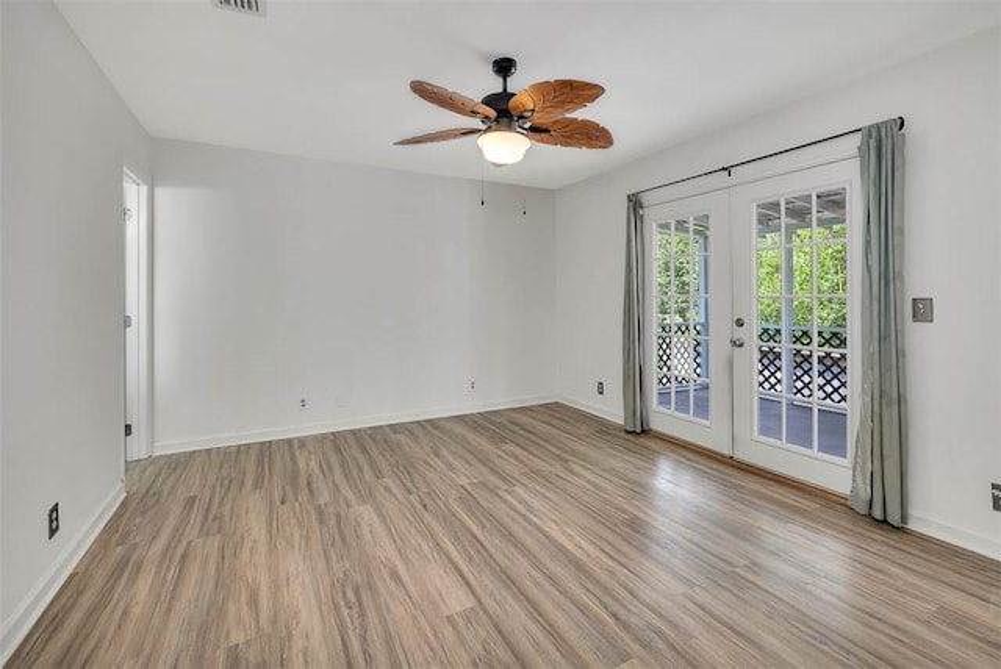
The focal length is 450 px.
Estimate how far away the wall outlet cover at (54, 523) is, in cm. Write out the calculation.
Edges: (53, 503), (54, 537)
Physical span: about 14.6 cm
Apparent span = sqrt((54 - 53)^2 + (537 - 503)^2) = 34 px
Distance from the camera = focal length * physical span / apparent span = 450 * 14.6 / 34 = 193.2 cm
